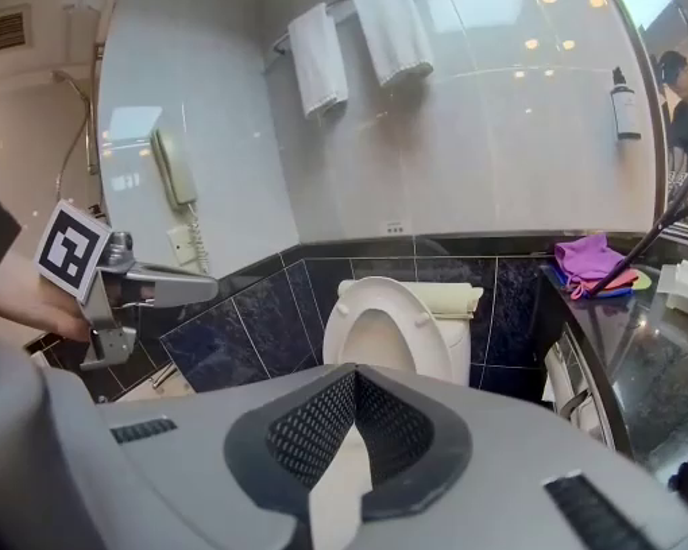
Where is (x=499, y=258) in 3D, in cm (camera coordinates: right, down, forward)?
(41.1, -4.0, 45.4)

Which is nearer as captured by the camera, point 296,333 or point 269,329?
point 269,329

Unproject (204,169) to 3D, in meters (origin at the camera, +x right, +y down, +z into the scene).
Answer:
(-0.403, -0.295, 0.479)

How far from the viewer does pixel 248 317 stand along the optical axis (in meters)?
0.64

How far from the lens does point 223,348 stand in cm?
56.0

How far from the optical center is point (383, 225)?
59.6cm

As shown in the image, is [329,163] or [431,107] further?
[329,163]

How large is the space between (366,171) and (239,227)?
42.5cm

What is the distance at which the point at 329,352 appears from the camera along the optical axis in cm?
58.8

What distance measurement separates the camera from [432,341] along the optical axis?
42.1cm

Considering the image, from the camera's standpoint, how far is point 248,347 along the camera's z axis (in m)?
0.64

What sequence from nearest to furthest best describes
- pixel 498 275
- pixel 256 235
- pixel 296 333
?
pixel 498 275 < pixel 256 235 < pixel 296 333

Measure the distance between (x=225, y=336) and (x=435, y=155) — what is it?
77.7 centimetres

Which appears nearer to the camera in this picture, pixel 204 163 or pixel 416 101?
pixel 416 101

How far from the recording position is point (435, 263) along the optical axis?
1.834 ft

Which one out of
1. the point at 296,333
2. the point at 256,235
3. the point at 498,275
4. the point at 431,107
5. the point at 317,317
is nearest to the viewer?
the point at 431,107

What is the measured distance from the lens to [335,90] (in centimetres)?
39.8

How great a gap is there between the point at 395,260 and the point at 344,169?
32.9cm

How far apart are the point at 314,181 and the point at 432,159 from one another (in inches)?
15.30

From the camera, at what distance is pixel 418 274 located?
23.63 inches

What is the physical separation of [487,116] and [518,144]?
99 mm

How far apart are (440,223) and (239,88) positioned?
804 millimetres

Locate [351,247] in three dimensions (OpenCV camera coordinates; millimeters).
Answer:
(25, -94, 688)
